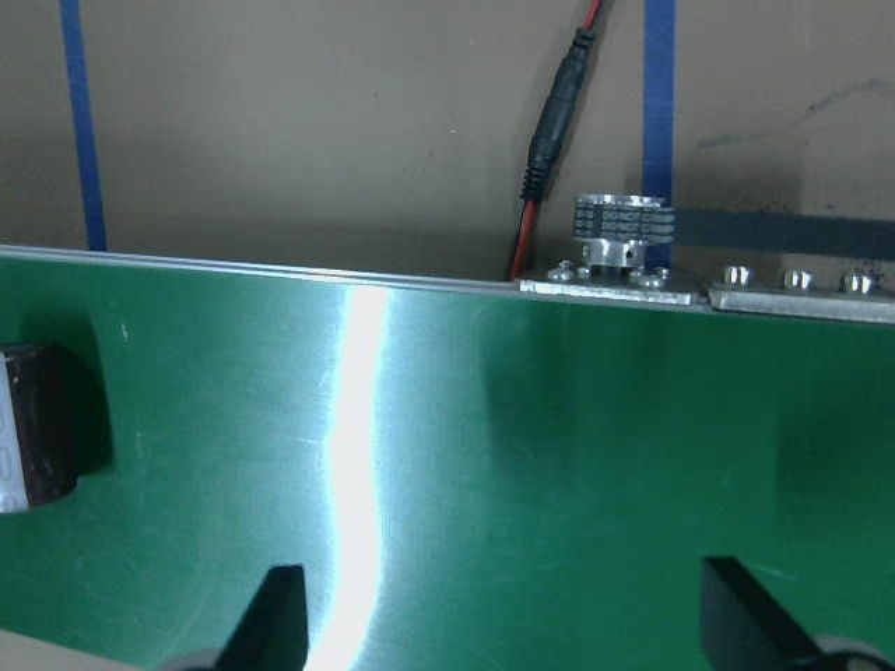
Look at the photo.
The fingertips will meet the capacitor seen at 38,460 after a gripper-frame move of 0.150 metres left, 0.012 metres up and 0.057 metres forward.
